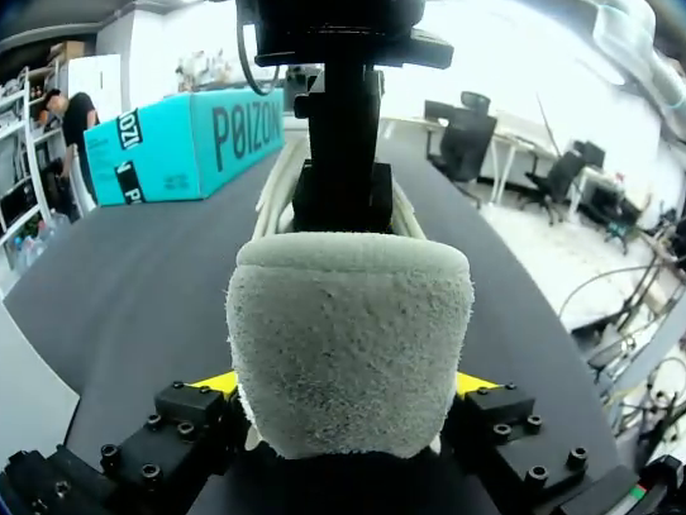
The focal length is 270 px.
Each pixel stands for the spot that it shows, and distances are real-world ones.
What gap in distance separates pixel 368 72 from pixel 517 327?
20.1 centimetres

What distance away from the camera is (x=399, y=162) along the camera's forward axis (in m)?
0.564

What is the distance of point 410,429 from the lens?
6.2 centimetres

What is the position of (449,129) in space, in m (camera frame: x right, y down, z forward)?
(0.881, -1.077, 1.924)

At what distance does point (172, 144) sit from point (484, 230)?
17.13 inches

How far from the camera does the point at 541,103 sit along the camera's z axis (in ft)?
7.878

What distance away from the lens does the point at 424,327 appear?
56mm

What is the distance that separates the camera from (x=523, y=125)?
2.613 m

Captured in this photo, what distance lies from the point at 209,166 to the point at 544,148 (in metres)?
3.860

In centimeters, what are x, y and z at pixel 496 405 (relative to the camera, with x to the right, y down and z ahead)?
(4.5, 4.3, 6.0)

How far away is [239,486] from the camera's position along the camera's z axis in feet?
0.265

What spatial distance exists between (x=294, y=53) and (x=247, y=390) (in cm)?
10.5

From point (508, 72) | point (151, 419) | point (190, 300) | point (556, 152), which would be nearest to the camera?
point (151, 419)

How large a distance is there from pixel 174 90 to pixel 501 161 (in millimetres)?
4148

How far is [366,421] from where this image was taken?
59 mm

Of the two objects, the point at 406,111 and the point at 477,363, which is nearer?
the point at 477,363

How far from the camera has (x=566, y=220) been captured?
8.233ft

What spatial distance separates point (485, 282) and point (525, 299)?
0.145 feet

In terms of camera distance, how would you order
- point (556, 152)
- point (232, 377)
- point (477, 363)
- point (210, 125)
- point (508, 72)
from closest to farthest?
point (232, 377)
point (477, 363)
point (210, 125)
point (508, 72)
point (556, 152)

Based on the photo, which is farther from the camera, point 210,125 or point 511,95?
point 511,95

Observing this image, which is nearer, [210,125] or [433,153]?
[210,125]

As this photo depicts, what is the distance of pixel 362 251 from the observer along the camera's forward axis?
55 millimetres

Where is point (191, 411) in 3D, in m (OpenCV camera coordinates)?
(-0.043, 0.043, 0.057)
